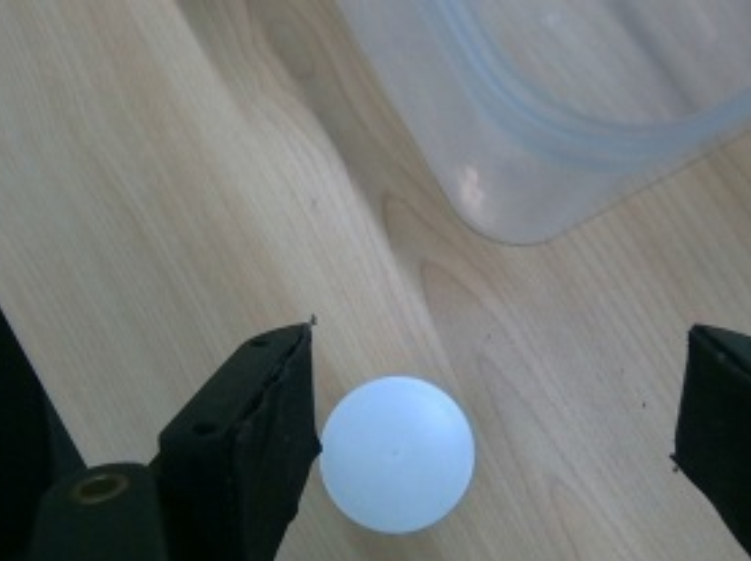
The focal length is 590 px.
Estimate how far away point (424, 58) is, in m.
0.22
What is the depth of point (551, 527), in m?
0.20
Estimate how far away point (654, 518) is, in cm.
20.9
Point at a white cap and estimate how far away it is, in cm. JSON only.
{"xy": [397, 459], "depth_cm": 15.1}
